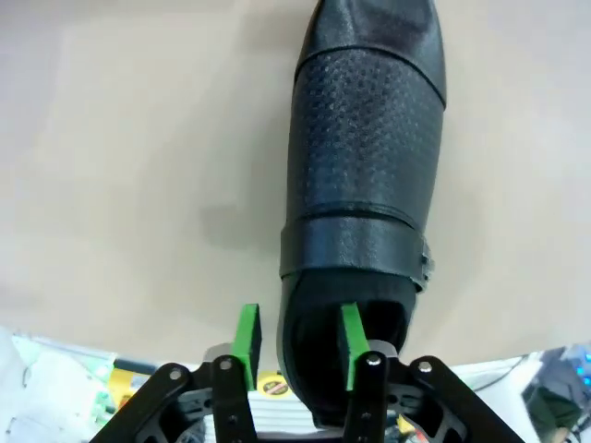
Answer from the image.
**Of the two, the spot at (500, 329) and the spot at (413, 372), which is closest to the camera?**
the spot at (413, 372)

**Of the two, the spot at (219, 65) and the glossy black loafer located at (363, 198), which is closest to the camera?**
the glossy black loafer located at (363, 198)

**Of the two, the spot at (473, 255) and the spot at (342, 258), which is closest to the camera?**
the spot at (342, 258)

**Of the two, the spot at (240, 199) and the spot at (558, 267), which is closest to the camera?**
the spot at (240, 199)

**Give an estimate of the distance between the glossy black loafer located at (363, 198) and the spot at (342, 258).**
0.029 metres

